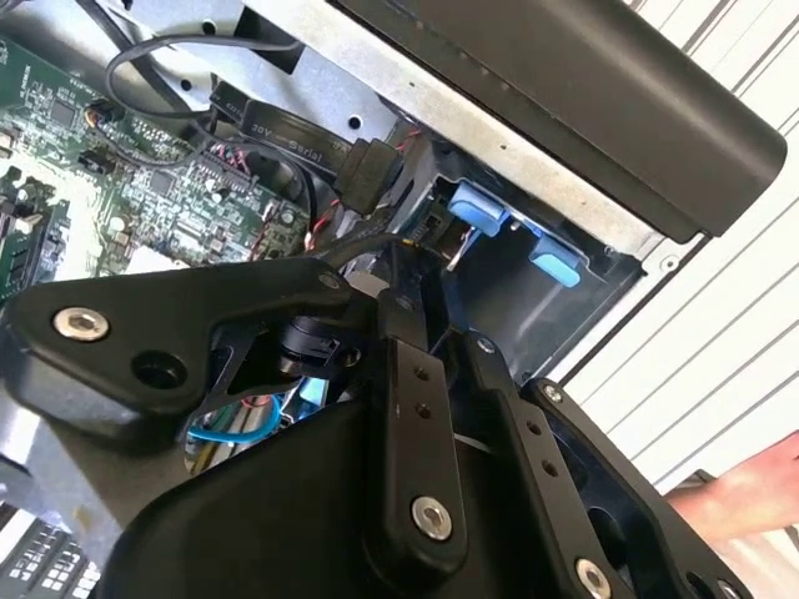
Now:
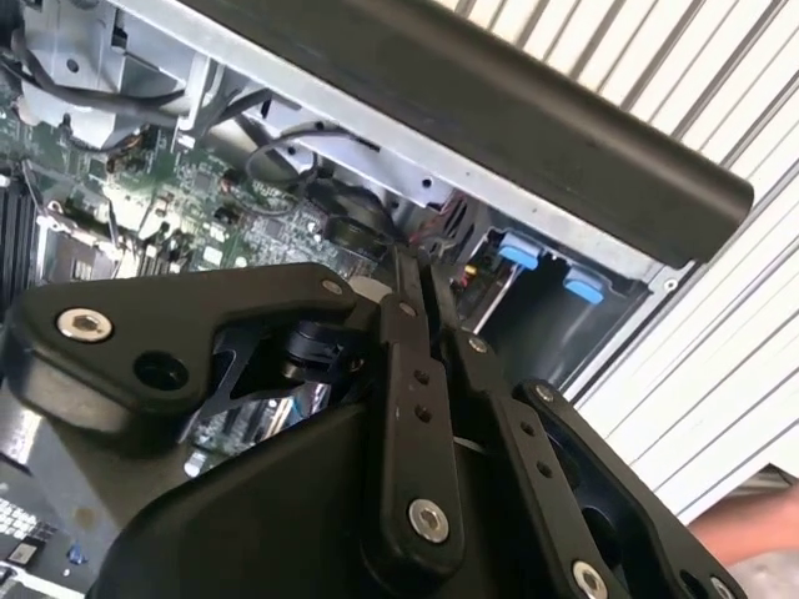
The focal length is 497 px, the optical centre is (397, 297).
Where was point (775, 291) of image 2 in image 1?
[725, 285]
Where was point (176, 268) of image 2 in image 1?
[25, 227]
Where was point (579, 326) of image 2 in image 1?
[542, 314]
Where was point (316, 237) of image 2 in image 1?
[216, 198]
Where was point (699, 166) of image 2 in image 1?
[724, 106]
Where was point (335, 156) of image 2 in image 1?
[229, 76]
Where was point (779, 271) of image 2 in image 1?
[731, 264]
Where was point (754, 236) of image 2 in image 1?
hidden
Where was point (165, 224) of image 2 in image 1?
[14, 169]
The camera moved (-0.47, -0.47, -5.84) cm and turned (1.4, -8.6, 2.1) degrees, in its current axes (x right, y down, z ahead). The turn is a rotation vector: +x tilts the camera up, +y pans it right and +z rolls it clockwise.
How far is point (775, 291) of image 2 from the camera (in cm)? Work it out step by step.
Match in image 1: (725, 285)
Lens distortion: small
Without the rotation = (725, 285) rotated by (-1.4, 8.6, -2.1) degrees = (844, 281)
Parallax in x = 844 − 775 = 69 px
Pixels from centre = 844 − 397 = 447 px
Depth = (focal length × move right − pixels from centre × move ahead) ÷ parallax = (497 × (-0.47) − 447 × (-5.84)) ÷ 69 = (-233.59 − (-2610.48)) ÷ 69 = 2376.89 ÷ 69 = 34.4 cm
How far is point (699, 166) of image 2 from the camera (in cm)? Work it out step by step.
Match in image 1: (724, 106)
Lens distortion: small
Without the rotation = (724, 106) rotated by (-1.4, 8.6, -2.1) degrees = (831, 83)
Parallax in x = 831 − 699 = 132 px
Pixels from centre = 831 − 397 = 434 px
Depth = (focal length × move right − pixels from centre × move ahead) ÷ parallax = (497 × (-0.47) − 434 × (-5.84)) ÷ 132 = (-233.59 − (-2534.56)) ÷ 132 = 2300.97 ÷ 132 = 17.4 cm
